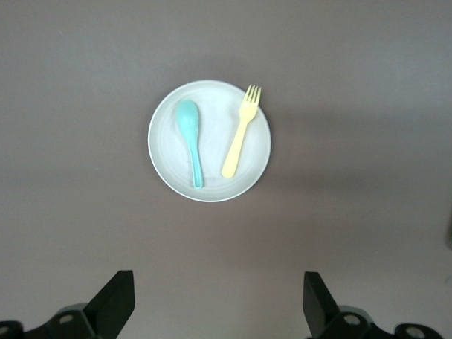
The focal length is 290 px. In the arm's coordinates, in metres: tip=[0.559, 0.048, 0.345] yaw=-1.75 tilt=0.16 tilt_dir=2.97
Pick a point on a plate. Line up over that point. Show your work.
Plate: at (172, 168)
Spot straight below the gripper: (230, 169)
Offset right in the image: about -0.100 m
Offset up in the image: about 0.004 m
Image right, in the arm's axes = (cos(yaw), sin(yaw)) = (cos(-1.75), sin(-1.75)) = (-0.178, -0.984)
Image up, in the arm's axes = (-sin(yaw), cos(yaw)) = (0.984, -0.178)
Move = offset right * image right + offset up * image up = -0.100 * (-0.178, -0.984) + 0.004 * (0.984, -0.178) = (0.022, 0.098) m
Goal = tip + move = (0.559, 0.048) + (0.022, 0.098) = (0.581, 0.146) m
Length of the move = sqrt(0.022^2 + 0.098^2) = 0.100 m
Lined up before the move (within 0.02 m)? 0.100 >= 0.02, so no
